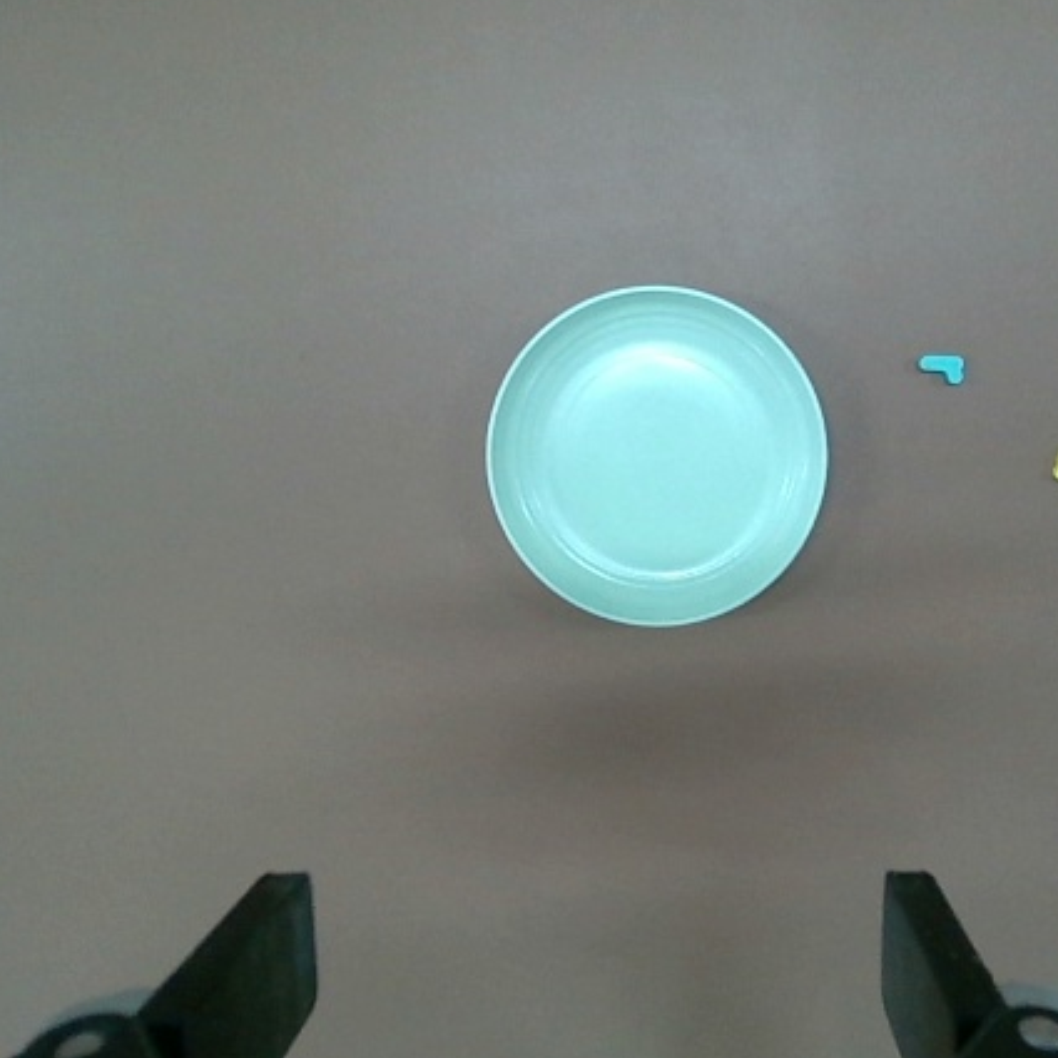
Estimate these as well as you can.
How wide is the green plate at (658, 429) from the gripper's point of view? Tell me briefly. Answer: Maybe 195 millimetres.
